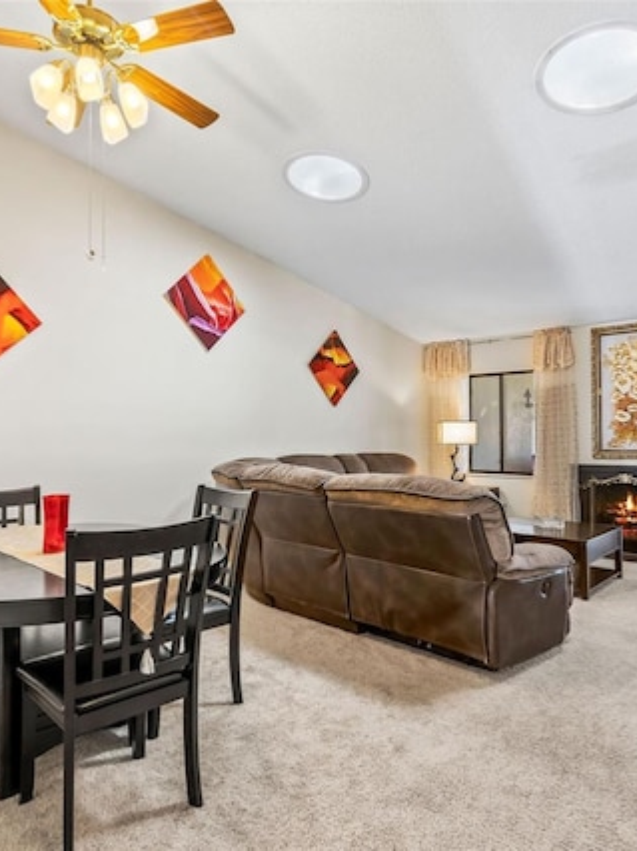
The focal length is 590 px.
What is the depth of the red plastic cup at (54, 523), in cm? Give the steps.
Endpoints: (55, 493), (55, 553)
Real span ≈ 23.8 cm
Span in pixels = 553 - 493 = 60 px
Depth = focal length · real span / span in pixels = 590 · 23.8 / 60 = 234.0 cm
